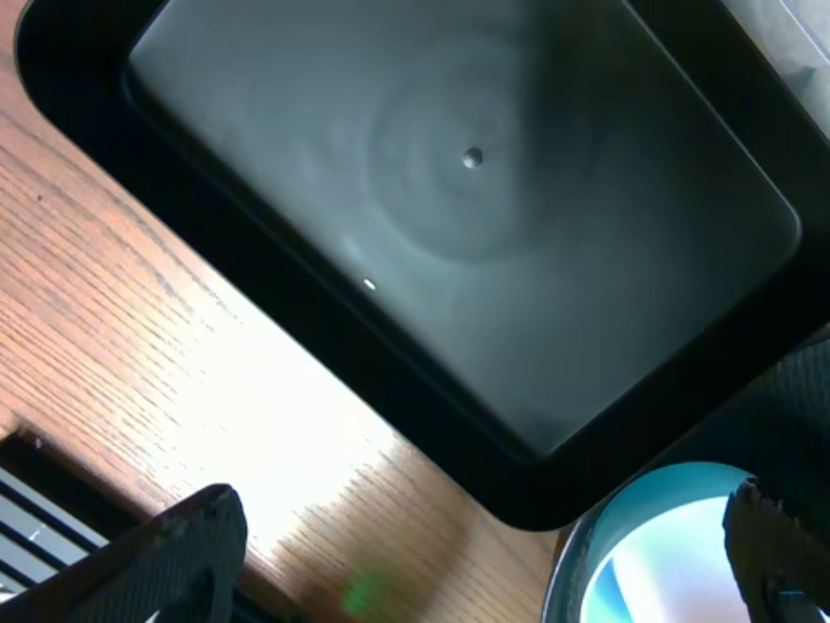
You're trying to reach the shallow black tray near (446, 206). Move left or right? Left
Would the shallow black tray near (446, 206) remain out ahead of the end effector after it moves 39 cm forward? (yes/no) No
